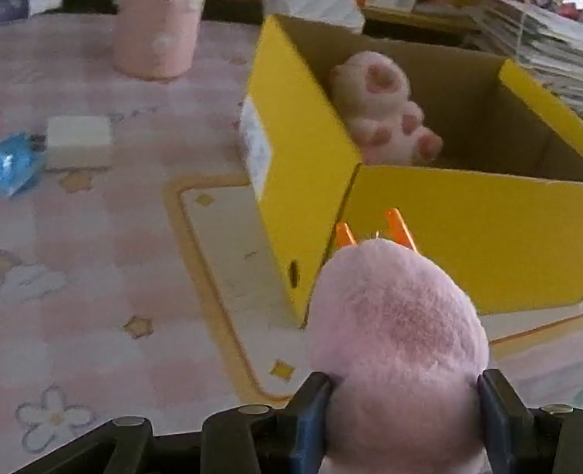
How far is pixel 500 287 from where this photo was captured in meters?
0.364

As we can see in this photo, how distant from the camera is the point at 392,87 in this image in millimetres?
430

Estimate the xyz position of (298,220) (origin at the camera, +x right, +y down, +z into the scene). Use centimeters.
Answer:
(0.4, -1.0, 34.4)

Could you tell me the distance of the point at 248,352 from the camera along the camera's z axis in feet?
1.044

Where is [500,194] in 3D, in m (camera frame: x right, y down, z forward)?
(0.114, -0.024, 0.302)

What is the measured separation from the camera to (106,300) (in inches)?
12.76

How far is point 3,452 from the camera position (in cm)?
23.5

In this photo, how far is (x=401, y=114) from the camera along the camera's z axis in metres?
0.439

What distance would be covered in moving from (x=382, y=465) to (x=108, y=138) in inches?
13.84

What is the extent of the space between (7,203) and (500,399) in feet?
1.169

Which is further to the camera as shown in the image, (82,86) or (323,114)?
(82,86)

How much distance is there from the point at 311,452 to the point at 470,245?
9.62 inches

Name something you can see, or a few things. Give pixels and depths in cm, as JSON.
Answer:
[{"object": "white block", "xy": [77, 142], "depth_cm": 39.7}, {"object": "tall pink cylinder", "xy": [167, 3], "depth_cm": 50.1}, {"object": "blue crinkly wrapper", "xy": [10, 173], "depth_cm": 36.7}, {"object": "pink plush chick", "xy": [397, 374], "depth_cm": 12.6}]

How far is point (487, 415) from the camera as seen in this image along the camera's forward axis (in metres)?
0.114

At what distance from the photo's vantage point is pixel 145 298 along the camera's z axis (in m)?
0.331

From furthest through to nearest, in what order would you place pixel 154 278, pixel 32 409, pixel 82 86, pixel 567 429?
pixel 82 86, pixel 154 278, pixel 32 409, pixel 567 429

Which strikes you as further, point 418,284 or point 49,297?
point 49,297

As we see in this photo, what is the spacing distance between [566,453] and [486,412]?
0.040 meters
